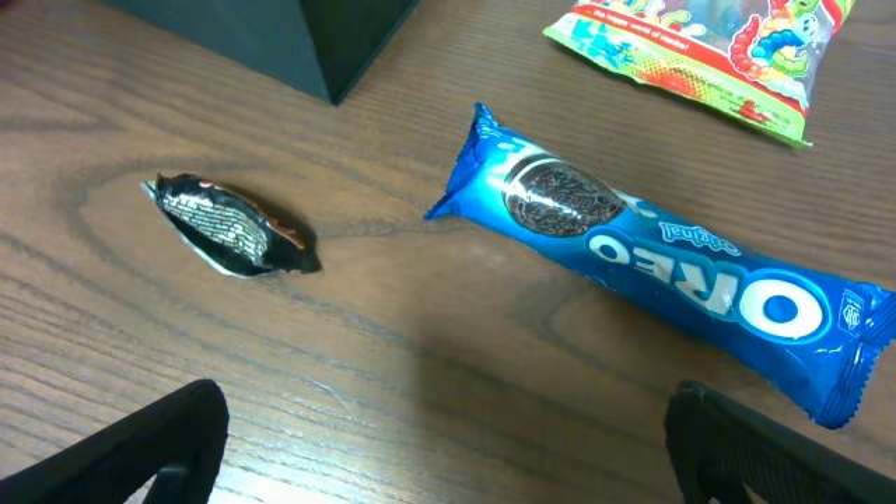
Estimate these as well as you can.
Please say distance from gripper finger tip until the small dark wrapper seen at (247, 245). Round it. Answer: approximately 0.13 m
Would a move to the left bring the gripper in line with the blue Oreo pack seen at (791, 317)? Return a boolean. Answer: false
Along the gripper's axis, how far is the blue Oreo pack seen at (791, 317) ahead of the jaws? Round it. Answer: approximately 0.07 m
